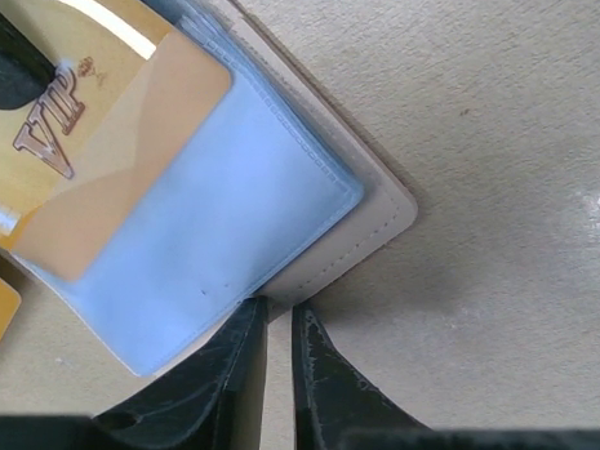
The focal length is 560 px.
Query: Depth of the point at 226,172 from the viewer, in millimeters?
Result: 131 mm
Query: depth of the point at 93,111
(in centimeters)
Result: 12.8 cm
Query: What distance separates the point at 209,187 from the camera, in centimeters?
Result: 13.4 cm
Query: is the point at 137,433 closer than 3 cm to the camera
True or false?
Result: False
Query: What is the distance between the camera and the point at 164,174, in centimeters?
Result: 13.5 cm
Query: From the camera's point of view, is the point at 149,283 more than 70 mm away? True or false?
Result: True
